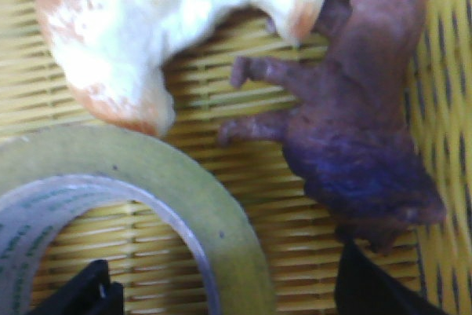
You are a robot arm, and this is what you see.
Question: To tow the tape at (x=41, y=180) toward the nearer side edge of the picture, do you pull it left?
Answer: Yes.

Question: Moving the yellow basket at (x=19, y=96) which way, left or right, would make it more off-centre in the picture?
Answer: Left.

